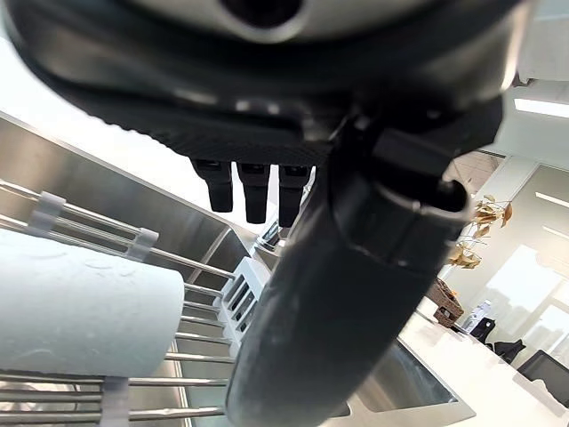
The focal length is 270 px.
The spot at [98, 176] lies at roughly 34cm from the camera.
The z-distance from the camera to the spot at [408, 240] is 5cm.
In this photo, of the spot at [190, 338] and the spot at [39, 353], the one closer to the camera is the spot at [39, 353].
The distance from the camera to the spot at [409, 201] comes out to 5cm.
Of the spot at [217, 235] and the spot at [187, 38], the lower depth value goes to the spot at [187, 38].
